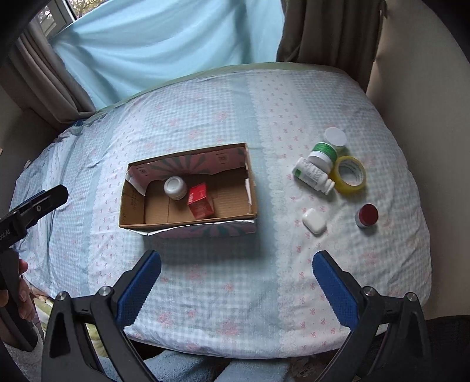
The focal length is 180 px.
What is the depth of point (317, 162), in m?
0.39
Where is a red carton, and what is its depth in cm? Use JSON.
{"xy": [200, 200], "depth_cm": 34.9}
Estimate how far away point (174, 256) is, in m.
0.41
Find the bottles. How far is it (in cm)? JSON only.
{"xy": [314, 174], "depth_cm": 38.9}
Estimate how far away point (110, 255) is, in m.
0.43
